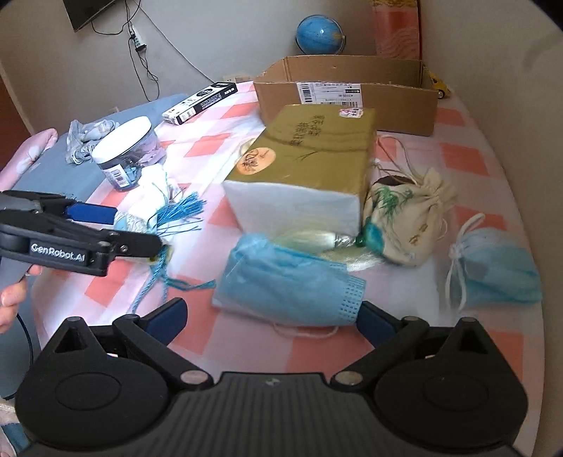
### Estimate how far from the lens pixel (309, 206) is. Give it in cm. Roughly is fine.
16

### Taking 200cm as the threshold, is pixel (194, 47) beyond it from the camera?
no

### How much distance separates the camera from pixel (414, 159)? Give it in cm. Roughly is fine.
24

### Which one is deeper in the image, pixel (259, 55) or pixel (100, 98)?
pixel (100, 98)

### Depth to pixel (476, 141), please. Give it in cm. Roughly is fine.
24

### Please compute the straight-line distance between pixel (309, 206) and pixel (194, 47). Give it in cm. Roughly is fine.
151

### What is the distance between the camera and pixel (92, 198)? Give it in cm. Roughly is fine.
35

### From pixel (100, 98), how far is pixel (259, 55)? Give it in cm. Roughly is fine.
133

